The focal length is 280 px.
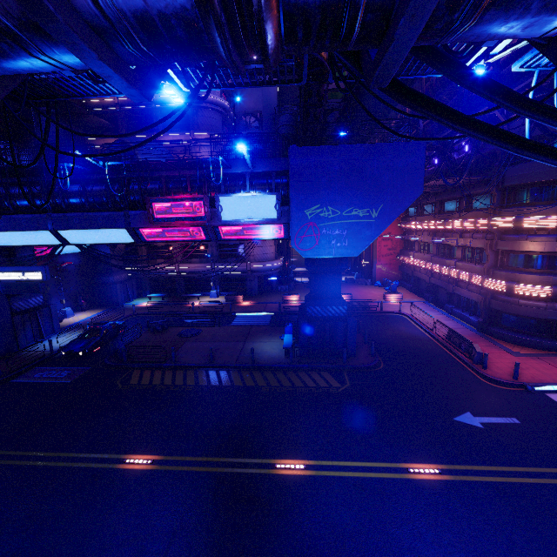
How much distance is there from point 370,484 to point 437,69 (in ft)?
40.2

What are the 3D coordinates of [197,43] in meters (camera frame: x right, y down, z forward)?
(-0.54, -1.58, 1.87)

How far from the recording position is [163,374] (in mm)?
18344

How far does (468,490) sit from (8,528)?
1545cm

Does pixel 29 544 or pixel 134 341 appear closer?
pixel 29 544

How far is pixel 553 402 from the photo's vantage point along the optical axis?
14477 mm

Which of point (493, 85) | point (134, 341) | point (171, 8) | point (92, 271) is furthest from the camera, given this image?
point (92, 271)

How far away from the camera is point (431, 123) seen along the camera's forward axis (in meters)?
19.1

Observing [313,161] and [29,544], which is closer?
[29,544]

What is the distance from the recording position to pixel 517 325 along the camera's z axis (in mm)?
21297

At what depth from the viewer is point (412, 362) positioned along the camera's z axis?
19.1 meters

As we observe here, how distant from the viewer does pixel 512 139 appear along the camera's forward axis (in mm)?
2580

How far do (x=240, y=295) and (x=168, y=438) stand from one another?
2370 cm

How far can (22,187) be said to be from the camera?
7.35 metres

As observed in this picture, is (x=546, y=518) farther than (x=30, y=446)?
No

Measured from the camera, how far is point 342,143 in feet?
111

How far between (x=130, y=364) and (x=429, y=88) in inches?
1054

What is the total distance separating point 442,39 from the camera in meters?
1.96

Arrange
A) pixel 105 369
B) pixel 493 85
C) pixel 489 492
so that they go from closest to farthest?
pixel 493 85 < pixel 489 492 < pixel 105 369

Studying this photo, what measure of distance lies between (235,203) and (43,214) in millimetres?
12203

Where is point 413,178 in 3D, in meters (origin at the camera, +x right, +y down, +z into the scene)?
(7.39, -5.44, 15.21)

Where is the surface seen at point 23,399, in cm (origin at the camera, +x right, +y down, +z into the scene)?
(-1467, 695, 1605)

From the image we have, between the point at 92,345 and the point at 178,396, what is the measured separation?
1012 cm
